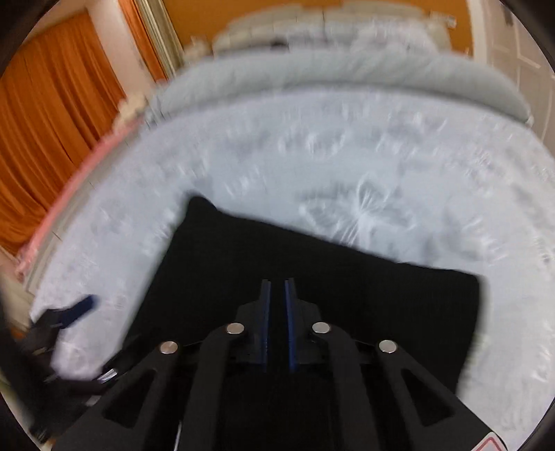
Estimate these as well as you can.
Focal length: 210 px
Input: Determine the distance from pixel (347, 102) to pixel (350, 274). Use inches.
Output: 19.0 inches
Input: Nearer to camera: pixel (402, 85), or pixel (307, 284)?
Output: Pixel (307, 284)
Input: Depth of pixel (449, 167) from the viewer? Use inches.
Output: 9.9 inches
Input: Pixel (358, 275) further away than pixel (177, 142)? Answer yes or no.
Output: No
